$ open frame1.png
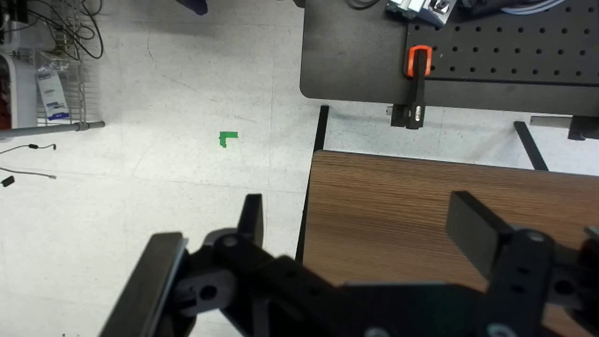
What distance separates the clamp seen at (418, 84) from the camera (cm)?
44.3 cm

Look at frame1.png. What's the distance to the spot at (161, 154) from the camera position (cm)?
143.0 cm

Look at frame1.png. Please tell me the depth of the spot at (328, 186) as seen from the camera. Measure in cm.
60.0 cm

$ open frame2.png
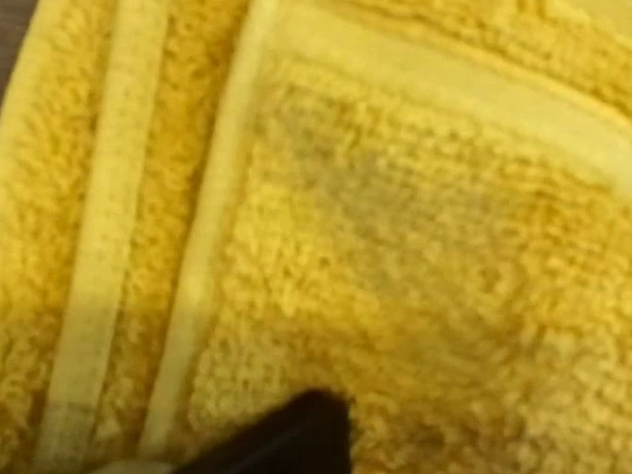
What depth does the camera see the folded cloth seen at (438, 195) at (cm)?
12.7 cm

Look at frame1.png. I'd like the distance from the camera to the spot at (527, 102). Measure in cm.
46.9 cm

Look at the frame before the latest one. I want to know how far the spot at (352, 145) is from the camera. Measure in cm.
125.9 cm

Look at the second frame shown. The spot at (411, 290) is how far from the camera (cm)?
13.2 cm

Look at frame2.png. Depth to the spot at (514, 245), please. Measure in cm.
12.8 cm

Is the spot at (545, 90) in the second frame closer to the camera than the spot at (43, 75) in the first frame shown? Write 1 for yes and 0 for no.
1

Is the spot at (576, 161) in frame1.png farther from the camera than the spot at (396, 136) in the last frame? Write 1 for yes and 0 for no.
1

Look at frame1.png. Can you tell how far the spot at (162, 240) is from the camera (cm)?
11.4 cm

